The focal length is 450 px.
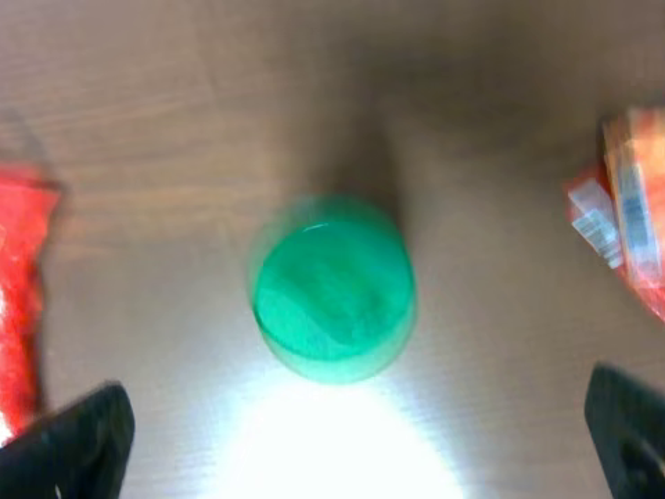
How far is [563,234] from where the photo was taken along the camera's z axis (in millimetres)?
250

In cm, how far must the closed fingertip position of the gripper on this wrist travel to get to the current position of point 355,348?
7.5

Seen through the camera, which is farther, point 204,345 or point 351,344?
point 204,345

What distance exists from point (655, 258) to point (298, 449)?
0.709 ft

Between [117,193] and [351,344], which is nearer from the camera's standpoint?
[351,344]

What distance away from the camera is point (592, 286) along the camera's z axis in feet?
0.812

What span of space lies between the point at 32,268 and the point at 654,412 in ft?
0.986

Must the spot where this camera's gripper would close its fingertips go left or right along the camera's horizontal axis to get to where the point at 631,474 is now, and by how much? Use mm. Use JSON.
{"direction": "right", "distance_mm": 51}

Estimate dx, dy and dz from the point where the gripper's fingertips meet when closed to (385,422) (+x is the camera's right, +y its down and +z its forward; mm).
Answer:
(28, 65, 163)

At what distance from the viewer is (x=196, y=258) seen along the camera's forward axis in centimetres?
26.9

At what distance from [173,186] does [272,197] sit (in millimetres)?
60

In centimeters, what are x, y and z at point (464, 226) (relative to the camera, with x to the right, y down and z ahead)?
(7.6, -1.3, 25.5)

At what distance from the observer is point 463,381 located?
0.832ft

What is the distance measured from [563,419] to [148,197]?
27.2cm

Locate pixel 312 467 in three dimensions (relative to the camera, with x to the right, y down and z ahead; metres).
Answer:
(-0.012, 0.127, 0.261)

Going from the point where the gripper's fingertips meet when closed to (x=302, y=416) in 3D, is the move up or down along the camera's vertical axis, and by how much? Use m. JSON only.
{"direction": "down", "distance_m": 0.062}

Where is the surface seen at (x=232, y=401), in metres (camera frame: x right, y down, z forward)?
(-0.059, 0.089, 0.266)

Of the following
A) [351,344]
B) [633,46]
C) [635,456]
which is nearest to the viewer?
[635,456]

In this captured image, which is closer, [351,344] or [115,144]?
[351,344]

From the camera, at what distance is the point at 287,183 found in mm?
264

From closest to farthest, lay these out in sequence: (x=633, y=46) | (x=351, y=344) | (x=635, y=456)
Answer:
1. (x=635, y=456)
2. (x=351, y=344)
3. (x=633, y=46)

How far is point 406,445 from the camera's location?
0.841ft

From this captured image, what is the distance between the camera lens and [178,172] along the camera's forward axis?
0.270m

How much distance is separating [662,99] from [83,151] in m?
0.340

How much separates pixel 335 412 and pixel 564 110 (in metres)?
0.217

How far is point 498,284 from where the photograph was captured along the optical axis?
0.252 meters

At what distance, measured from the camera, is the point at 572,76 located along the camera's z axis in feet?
0.822
